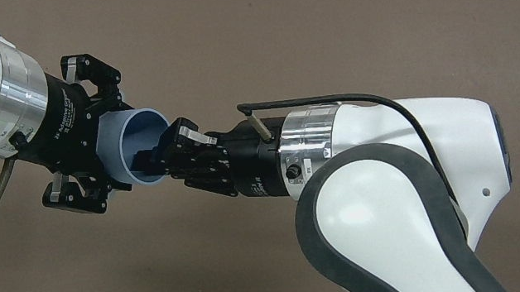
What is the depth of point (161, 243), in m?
0.838
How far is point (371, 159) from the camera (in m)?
0.357
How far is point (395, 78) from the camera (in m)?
0.861
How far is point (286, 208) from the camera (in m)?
0.845
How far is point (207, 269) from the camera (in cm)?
83.9
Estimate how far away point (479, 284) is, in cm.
31.7
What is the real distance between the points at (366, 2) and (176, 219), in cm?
44.4
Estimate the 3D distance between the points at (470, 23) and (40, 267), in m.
0.753
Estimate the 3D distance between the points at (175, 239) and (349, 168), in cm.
52.6
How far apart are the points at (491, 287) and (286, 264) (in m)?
0.537
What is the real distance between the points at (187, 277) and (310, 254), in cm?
50.6
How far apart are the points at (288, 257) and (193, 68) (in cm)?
32.1
